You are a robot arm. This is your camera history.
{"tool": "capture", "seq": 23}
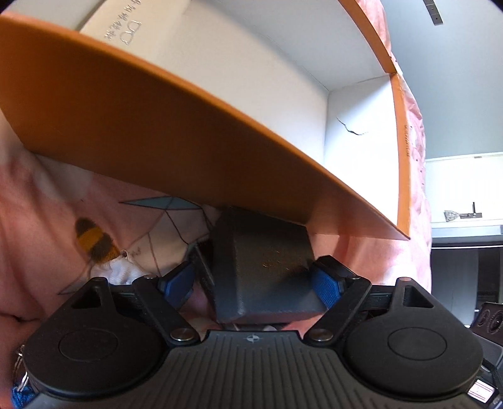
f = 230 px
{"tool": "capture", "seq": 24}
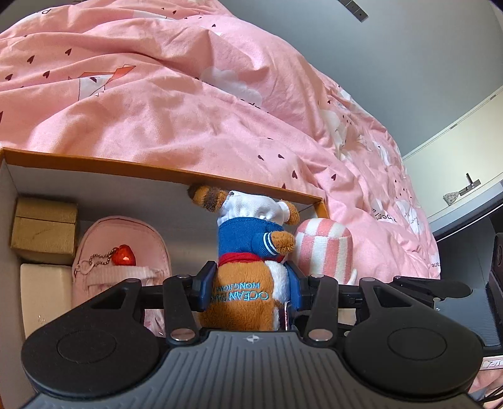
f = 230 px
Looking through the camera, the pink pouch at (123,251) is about 17cm away.
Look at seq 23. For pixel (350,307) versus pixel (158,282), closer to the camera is pixel (350,307).
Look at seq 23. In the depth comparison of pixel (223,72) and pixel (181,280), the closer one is pixel (181,280).
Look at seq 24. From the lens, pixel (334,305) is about 8cm away.
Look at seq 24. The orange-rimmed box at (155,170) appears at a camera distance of 15cm.
